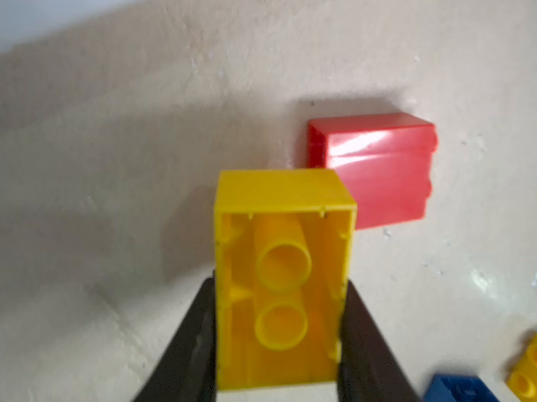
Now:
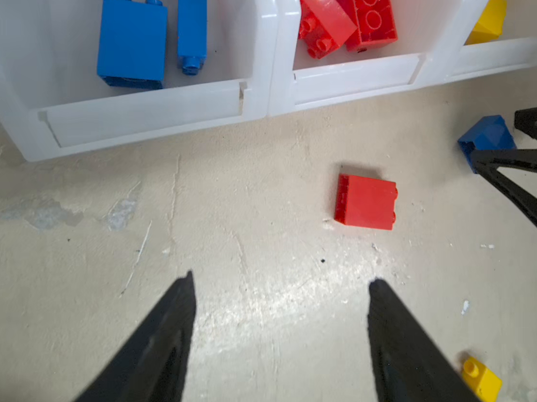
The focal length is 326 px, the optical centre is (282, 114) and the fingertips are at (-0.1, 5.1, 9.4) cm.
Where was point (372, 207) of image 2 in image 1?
[384, 184]
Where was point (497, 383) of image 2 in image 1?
out of view
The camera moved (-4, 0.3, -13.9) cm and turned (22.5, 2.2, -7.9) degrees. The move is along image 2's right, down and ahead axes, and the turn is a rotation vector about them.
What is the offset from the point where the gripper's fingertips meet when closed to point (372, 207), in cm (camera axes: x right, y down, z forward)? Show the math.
Match in image 1: (384, 184)
Lens distortion: small
With the camera's turn undone = (384, 184) rotated by (-22.5, -2.2, 7.9) degrees = (366, 353)
Shift in y = 353 - 207 = 146 px
Pixels from centre = 353 - 114 = 239 px
Depth = (focal length * move down - pixels from centre * move ahead) / shift = (326 * 0.3 - 239 * (-13.9)) / 146 = (97.8 - (-3322.1)) / 146 = 3419.9 / 146 = 23.4 cm
Right of the camera: about 6.5 cm
Down from the camera: about 6.3 cm
From the fingertips = (right, down, depth) - fingertips = (6.5, 6.3, 23.4) - (-0.1, 5.1, 9.4) = (6.6, 1.2, 14.0) cm
Would closing now pinch that exact spot? no
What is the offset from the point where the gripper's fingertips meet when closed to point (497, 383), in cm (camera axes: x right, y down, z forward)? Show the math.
Match in image 1: out of view, so can't triangulate
Depth by eye: about 24.3 cm
Right of the camera: about 16.2 cm
Down from the camera: about 18.9 cm
From the fingertips = (right, down, depth) - fingertips = (16.2, 18.9, 24.3) - (-0.1, 5.1, 9.4) = (16.3, 13.8, 14.9) cm
Would closing now pinch that exact spot? no
